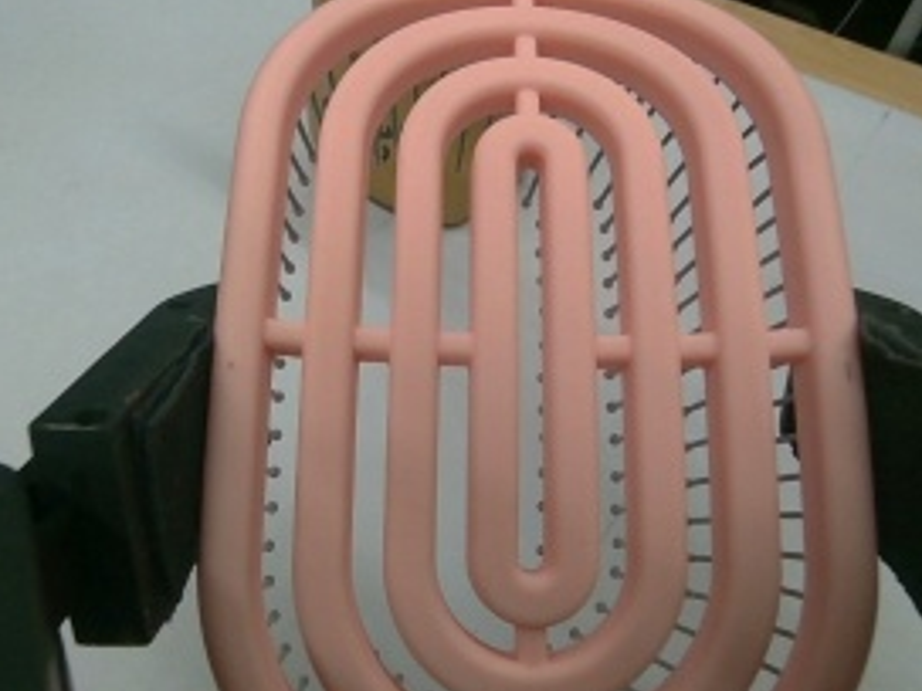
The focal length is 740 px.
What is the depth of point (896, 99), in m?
0.364
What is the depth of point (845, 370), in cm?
7.3
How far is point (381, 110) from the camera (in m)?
0.087
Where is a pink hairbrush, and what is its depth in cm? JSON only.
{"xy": [537, 584], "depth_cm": 7.3}
